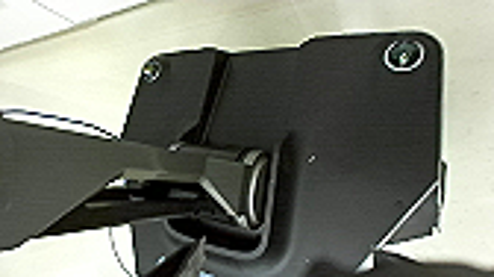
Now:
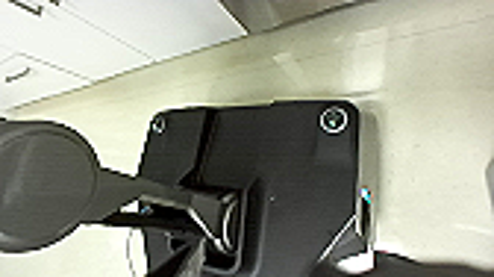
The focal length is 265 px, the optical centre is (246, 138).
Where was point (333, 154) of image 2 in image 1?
[402, 100]
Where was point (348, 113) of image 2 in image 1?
[424, 46]
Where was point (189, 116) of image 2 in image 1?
[193, 59]
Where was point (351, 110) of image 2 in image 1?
[429, 42]
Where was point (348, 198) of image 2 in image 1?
[428, 157]
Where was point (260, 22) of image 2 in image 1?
out of view
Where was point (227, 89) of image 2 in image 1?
[236, 41]
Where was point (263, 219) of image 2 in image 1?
[298, 186]
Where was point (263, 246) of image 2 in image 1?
[298, 221]
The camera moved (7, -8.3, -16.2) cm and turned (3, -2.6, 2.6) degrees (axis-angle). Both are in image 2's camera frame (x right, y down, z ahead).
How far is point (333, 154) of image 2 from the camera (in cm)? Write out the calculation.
Match in image 1: (402, 100)
Lens distortion: small
Corrected for the turn = (402, 100) rotated by (-3, 2.6, -2.6) degrees = (416, 106)
Parallax in x = 416 − 333 = 83 px
Pixels from centre = 416 − 246 = 170 px
Depth = (focal length × move right − pixels from centre × move ahead) ÷ parallax = (265 × 7 − 170 × (-16.2)) ÷ 83 = (1855 − (-2754)) ÷ 83 = 4609 ÷ 83 = 55.5 cm
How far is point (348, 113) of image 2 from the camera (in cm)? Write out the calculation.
Match in image 1: (424, 46)
Lens distortion: small
Corrected for the turn = (424, 46) rotated by (-3, 2.6, -2.6) degrees = (434, 50)
Parallax in x = 434 − 348 = 86 px
Pixels from centre = 434 − 246 = 188 px
Depth = (focal length × move right − pixels from centre × move ahead) ÷ parallax = (265 × 7 − 188 × (-16.2)) ÷ 86 = (1855 − (-3045.6)) ÷ 86 = 4900.6 ÷ 86 = 57.0 cm
